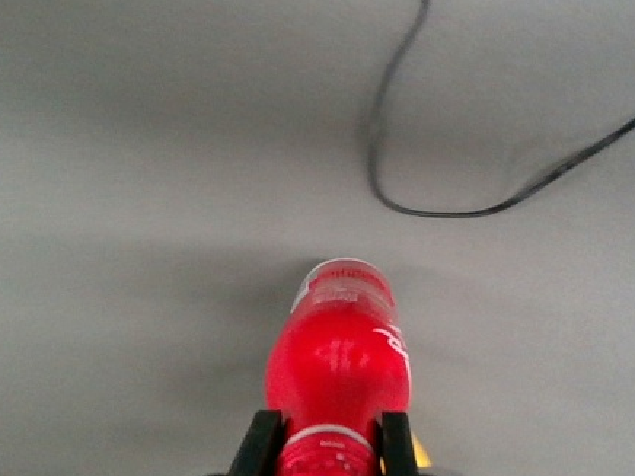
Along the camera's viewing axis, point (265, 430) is 13.8 cm out.
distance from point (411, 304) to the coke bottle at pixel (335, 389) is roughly 19.4 cm
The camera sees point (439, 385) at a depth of 34.9 cm.
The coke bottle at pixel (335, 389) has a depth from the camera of 15.9 cm.
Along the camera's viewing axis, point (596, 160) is 33.4 cm out.
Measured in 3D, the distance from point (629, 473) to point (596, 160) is 20.7 cm.
